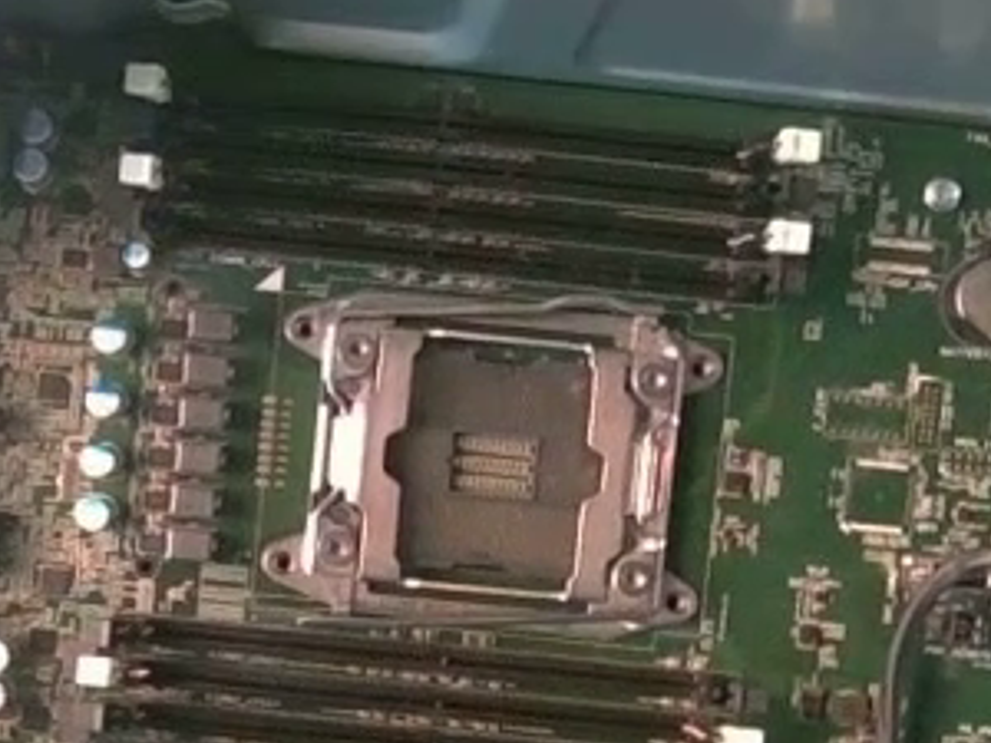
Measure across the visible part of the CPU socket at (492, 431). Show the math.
Actual span ≈ 7.4 cm
Edge pixels: (486, 619), (497, 305)
Span in pixels = √((497 − 486)² + (619 − 305)²) = 314 px
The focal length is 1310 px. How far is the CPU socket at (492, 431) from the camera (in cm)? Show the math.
Depth = focal length × actual span / span in pixels = 1310 × 7.4 / 314 = 30.9 cm
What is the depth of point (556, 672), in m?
0.31
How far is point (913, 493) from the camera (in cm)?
30.8
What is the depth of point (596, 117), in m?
0.31
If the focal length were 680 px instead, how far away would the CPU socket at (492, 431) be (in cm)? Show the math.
Depth = focal length × actual span / span in pixels = 680 × 7.4 / 314 = 16.0 cm
